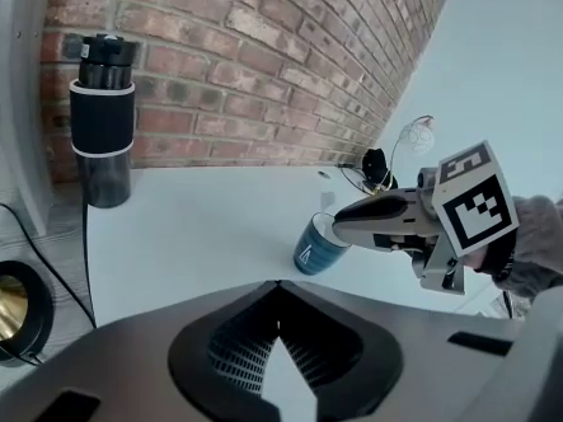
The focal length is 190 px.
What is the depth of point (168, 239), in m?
0.270
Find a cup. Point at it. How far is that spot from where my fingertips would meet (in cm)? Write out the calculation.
Where the fingertips would meet: at (290, 279), depth ~ 11.0 cm
Cup: at (314, 249), depth ~ 28.7 cm
Ahead = object depth - fingertip depth = 28.7 - 11.0 = 17.7 cm
Right of the fingertips ~ 4.9 cm
Down from the fingertips ~ 3.7 cm
Distance = sqrt(ahead**2 + right**2 + down**2) = sqrt(17.7**2 + 4.9**2 + 3.7**2) = 18.7 cm
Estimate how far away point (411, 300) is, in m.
0.362
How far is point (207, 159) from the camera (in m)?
0.470
